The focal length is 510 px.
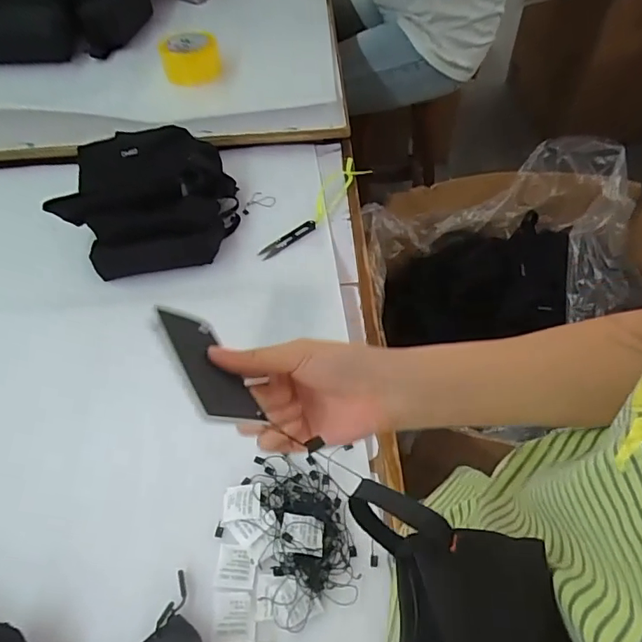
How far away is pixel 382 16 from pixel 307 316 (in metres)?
0.977

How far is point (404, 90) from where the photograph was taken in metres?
1.305

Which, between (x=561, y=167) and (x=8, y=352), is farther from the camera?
(x=561, y=167)

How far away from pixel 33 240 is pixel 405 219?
2.475 feet

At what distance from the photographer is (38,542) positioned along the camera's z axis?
0.527 m

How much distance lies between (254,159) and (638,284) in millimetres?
823

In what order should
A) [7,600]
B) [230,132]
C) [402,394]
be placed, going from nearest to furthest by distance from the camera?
[402,394], [7,600], [230,132]

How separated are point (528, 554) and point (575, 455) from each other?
0.123 m

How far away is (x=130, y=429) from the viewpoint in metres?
0.603

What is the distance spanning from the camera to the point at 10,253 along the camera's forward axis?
803 millimetres

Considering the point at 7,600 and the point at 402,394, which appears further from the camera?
the point at 7,600

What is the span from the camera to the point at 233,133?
2.862 ft

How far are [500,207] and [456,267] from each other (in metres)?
0.171

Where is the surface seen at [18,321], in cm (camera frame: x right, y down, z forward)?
(-42.4, 0.0, 70.9)

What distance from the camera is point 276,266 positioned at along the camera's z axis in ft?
2.446

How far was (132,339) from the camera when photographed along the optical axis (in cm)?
66.0

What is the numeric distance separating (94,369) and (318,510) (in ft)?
1.109

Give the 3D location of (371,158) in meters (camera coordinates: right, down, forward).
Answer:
(0.193, -0.627, 1.948)

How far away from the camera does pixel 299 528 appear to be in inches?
20.06

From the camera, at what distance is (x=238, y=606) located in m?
0.481

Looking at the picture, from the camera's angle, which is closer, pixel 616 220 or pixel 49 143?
pixel 49 143

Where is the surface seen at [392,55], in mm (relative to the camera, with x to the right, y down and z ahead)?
(176, -651, 1242)

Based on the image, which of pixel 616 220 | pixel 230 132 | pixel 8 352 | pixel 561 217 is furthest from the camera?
pixel 561 217
